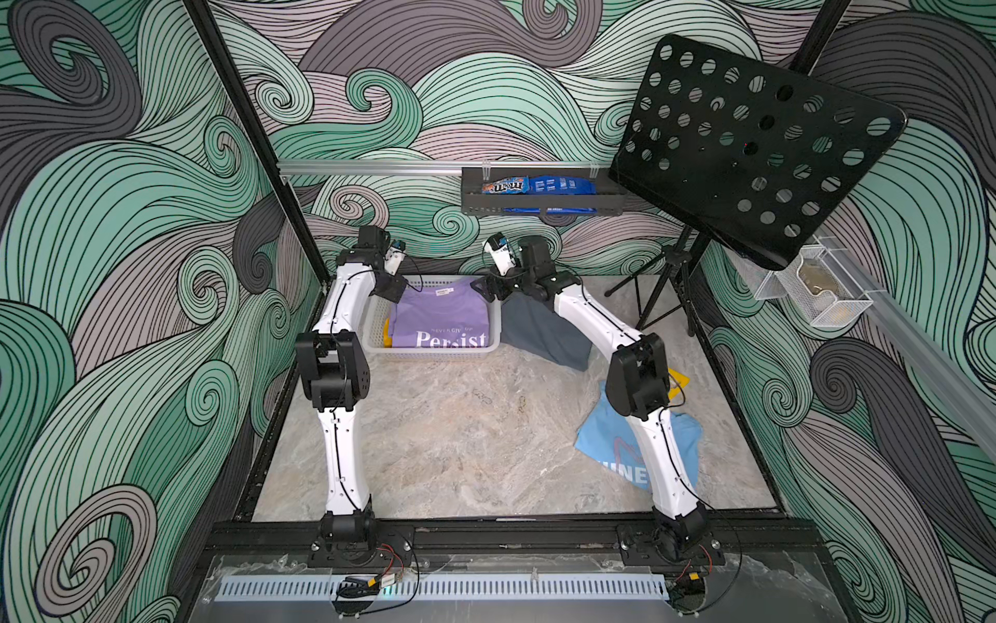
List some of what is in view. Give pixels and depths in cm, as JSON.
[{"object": "blue candy packet", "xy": [553, 185], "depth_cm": 93.7}, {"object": "black perforated music stand", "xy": [730, 145], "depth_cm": 66.0}, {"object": "white perforated cable duct", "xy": [224, 588], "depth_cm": 70.2}, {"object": "black base rail", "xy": [385, 543], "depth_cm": 74.0}, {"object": "black vertical frame post", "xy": [223, 50], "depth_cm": 76.6}]
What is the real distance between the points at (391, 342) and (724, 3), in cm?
101.4
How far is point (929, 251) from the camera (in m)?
0.575
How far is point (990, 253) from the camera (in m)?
0.511
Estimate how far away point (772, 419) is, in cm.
89.4
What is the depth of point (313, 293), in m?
1.224
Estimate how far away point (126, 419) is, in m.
0.588
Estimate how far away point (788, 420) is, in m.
0.849
